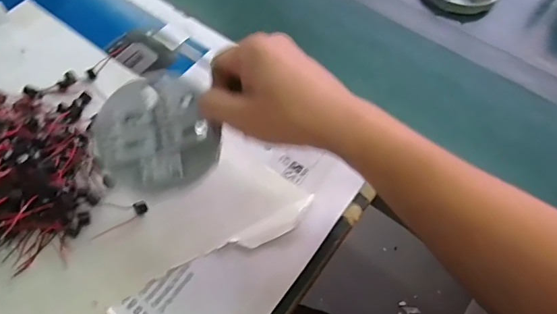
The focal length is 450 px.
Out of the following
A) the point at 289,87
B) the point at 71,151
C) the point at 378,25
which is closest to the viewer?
the point at 289,87

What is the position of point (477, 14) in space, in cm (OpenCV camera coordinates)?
(24.8, -18.0, 58.8)

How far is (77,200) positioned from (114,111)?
0.306 feet

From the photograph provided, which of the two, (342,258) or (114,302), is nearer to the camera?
(114,302)

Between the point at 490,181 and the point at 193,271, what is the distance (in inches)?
9.44

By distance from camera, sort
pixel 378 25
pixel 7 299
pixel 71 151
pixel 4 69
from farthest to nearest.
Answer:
pixel 378 25 > pixel 4 69 > pixel 71 151 > pixel 7 299

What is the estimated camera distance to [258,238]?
1.303ft

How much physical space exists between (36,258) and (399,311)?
0.971 meters

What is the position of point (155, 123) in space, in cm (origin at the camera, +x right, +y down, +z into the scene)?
(-9.8, -2.7, 35.1)

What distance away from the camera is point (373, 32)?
1.827ft

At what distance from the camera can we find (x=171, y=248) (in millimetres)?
390

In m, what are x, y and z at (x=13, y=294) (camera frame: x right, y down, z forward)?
(-0.214, 0.111, 0.351)

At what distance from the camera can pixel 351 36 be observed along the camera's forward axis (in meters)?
0.569

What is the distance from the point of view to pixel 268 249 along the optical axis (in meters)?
0.394

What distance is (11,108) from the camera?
40.6cm

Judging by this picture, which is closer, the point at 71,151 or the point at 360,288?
the point at 71,151

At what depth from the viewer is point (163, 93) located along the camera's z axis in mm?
363

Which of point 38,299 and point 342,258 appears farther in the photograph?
point 342,258

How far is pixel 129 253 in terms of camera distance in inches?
15.00

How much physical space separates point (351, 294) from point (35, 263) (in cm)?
93.1

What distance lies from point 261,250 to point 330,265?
0.827 m

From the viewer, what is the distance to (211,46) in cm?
49.9

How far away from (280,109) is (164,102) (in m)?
0.108
